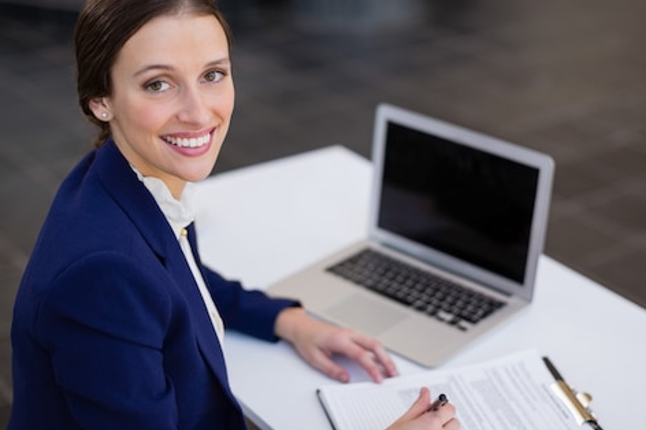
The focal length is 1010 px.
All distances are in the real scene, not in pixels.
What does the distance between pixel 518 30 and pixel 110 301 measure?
5.27 m

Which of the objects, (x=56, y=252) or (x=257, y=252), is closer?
(x=56, y=252)

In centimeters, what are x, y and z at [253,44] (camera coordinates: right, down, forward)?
(-41, -100, 594)

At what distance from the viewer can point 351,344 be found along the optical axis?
1732mm

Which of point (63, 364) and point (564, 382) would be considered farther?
point (564, 382)

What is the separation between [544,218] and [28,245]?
254 centimetres

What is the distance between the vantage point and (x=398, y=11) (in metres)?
6.53

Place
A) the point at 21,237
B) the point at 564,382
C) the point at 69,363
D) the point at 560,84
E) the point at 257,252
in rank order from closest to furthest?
the point at 69,363 < the point at 564,382 < the point at 257,252 < the point at 21,237 < the point at 560,84

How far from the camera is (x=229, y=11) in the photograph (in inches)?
249

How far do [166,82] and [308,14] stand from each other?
17.1 feet

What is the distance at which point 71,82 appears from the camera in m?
5.45

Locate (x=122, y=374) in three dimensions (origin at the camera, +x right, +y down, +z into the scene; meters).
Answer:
(-0.26, 0.20, 1.30)

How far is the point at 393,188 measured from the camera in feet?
6.74

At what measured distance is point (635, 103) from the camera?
5125 mm

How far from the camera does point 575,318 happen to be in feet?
6.10

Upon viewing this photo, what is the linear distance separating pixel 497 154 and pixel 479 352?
367mm

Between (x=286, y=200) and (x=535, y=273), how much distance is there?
0.69 m

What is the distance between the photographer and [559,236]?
389 centimetres

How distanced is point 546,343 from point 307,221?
66 cm

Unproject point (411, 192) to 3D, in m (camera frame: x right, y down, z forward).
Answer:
(0.18, -0.05, 2.02)

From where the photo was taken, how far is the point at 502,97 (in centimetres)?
523

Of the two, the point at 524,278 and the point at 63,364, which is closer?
the point at 63,364

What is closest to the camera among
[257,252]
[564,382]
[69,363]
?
[69,363]
